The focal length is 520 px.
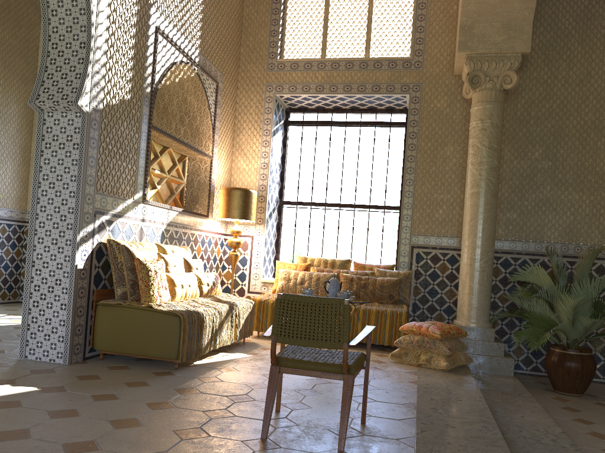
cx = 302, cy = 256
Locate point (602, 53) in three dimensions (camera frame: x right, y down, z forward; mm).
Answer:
(5588, -3769, 9730)

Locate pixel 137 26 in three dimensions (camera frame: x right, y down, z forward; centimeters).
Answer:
(-233, -325, 740)

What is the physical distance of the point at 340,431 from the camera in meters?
4.21

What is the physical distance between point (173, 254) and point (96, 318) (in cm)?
192

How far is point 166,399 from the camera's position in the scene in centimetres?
526

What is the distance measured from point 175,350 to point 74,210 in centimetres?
211

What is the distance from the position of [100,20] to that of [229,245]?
4784mm

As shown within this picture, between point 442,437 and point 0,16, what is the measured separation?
1227cm

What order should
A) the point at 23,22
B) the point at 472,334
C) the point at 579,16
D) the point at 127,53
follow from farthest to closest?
the point at 23,22 > the point at 579,16 > the point at 472,334 > the point at 127,53

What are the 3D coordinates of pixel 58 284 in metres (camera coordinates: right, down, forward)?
(-3.00, 0.36, 6.44)

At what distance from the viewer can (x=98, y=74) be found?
21.7 ft

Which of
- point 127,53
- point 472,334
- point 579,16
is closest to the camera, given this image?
point 127,53

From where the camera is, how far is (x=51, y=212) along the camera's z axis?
6.48 metres

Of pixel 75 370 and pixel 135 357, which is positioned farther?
pixel 135 357

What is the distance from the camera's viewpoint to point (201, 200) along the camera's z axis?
1010cm

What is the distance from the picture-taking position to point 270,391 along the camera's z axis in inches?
174

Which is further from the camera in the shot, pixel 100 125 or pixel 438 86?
pixel 438 86

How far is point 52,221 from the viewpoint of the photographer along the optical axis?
648 cm

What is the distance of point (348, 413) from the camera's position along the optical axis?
4252 millimetres

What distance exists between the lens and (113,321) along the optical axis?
667cm

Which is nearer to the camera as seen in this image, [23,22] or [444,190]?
[444,190]

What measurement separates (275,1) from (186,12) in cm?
305

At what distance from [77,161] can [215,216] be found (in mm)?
4345
